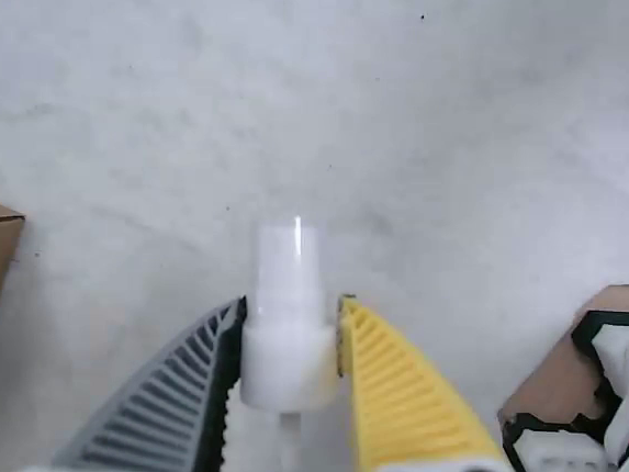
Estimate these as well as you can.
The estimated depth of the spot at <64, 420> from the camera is 206 mm.
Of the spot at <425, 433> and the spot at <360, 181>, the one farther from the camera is the spot at <360, 181>.
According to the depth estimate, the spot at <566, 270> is 200 mm from the camera.
